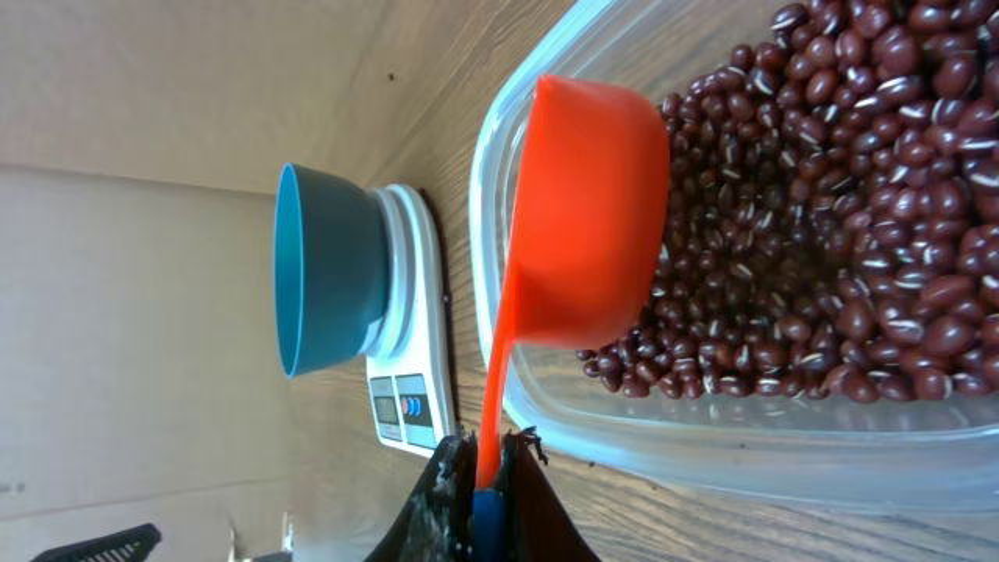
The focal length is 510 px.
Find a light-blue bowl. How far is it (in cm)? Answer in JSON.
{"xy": [331, 244], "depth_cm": 33.3}
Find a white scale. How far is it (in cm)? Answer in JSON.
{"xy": [408, 350], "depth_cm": 38.3}
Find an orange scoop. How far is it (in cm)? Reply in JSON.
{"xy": [595, 163], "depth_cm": 9.2}
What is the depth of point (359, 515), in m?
0.59
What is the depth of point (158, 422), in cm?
98.3
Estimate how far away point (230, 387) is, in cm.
105.5
